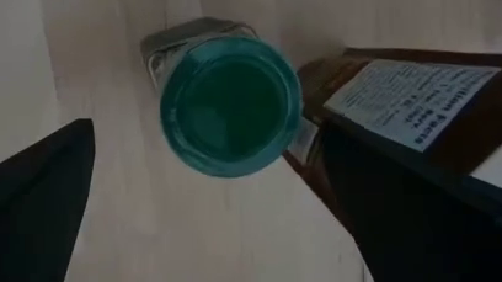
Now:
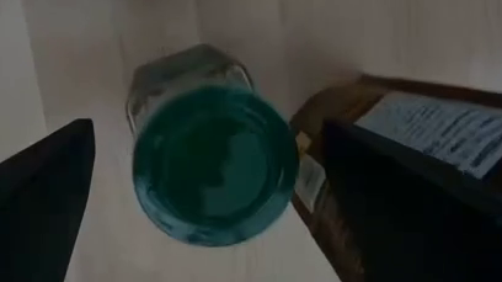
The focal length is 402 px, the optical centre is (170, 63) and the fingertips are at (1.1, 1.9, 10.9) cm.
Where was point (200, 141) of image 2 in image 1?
[221, 83]
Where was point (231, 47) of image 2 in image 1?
[233, 18]
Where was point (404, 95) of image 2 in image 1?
[386, 61]
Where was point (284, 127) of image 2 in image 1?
[291, 73]
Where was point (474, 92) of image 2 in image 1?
[445, 54]
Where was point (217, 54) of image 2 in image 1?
[222, 22]
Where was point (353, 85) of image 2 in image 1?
[340, 56]
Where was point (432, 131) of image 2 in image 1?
[410, 87]
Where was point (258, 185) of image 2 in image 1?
[271, 119]
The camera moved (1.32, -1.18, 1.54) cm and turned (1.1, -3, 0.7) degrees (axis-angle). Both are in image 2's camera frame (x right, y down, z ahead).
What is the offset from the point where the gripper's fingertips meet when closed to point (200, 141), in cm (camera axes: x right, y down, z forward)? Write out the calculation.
Same point in image 1: (221, 83)
Lens distortion: small
With the camera's turn undone = (221, 83) rotated by (-1.1, 3, -0.7) degrees = (243, 90)
Shift in y = 90 - 141 = -51 px
Pixels from centre = 90 - 63 = 27 px
Depth = (focal length × move down - pixels from centre × move ahead) / shift = (402 × (-1.18) - 27 × 1.54) / (-51) = (-474.36 - 41.58) / (-51) = -515.94 / (-51) = 10.1 cm
Right of the camera = (x - centre x) × depth / focal length = (200 - 170) × 10.1 / 402 = 0.8 cm
Down from the camera = (y - centre y) × depth / focal length = (141 - 63) × 10.1 / 402 = 2.0 cm
Offset = (right, down, depth) - fingertips = (0.8, 2.0, 10.1) - (1.1, 1.9, 10.9) = (-0.3, 0.1, -0.8) cm
If I closed now, would that point be between the fingertips? yes
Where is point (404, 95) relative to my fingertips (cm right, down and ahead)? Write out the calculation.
Same point in image 1: (386, 61)
Lens distortion: small
With the camera's turn undone = (386, 61) rotated by (-1.1, 3, -0.7) degrees = (414, 66)
Shift in y = 66 - 95 = -29 px
Pixels from centre = 66 - 63 = 3 px
Depth = (focal length × move down - pixels from centre × move ahead) / shift = (402 × (-1.18) - 3 × 1.54) / (-29) = (-474.36 - 4.62) / (-29) = -478.98 / (-29) = 16.5 cm
Right of the camera = (x - centre x) × depth / focal length = (404 - 170) × 16.5 / 402 = 9.6 cm
Down from the camera = (y - centre y) × depth / focal length = (95 - 63) × 16.5 / 402 = 1.3 cm
Offset = (right, down, depth) - fingertips = (9.6, 1.3, 16.5) - (1.1, 1.9, 10.9) = (8.5, -0.6, 5.6) cm
If I closed now, would that point be between the fingertips? no
